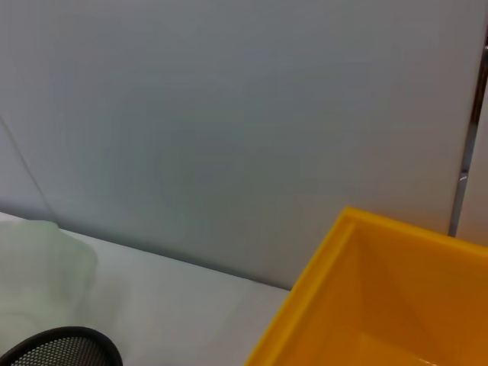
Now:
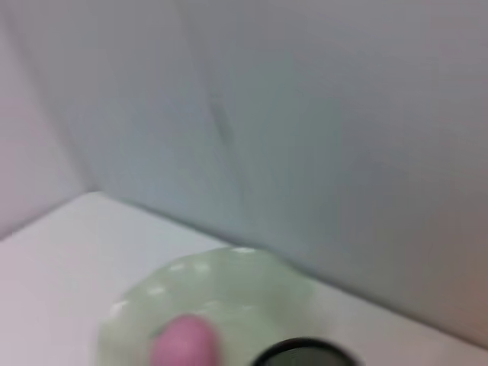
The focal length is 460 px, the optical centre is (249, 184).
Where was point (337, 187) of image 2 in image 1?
[119, 137]
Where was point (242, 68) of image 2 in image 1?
out of view
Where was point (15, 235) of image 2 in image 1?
out of view
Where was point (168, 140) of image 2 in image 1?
out of view
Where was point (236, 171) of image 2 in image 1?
[5, 127]
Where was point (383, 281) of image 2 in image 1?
[188, 233]
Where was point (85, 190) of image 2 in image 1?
out of view
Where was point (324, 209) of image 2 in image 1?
[112, 162]
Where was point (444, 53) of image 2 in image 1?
out of view
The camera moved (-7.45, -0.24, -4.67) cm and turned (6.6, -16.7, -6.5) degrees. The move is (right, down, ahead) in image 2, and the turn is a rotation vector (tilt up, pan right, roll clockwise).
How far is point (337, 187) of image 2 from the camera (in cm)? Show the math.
Same point in image 1: (119, 137)
Lens distortion: small
Corrected for the turn = (119, 137) rotated by (-6.6, 16.7, 6.5) degrees = (259, 185)
Disparity in x = 259 − 337 = -78 px
Pixels from centre = 259 − 249 = 10 px
Depth = (focal length × move right − pixels from centre × move ahead) ÷ disparity = (460 × (-7.45) − 10 × (-4.67)) ÷ (-78) = (-3427 − (-46.7)) ÷ (-78) = -3380.3 ÷ (-78) = 43.3 cm
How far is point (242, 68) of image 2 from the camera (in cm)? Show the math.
Same point in image 1: out of view, so can't triangulate
Depth ≈ 44.6 cm
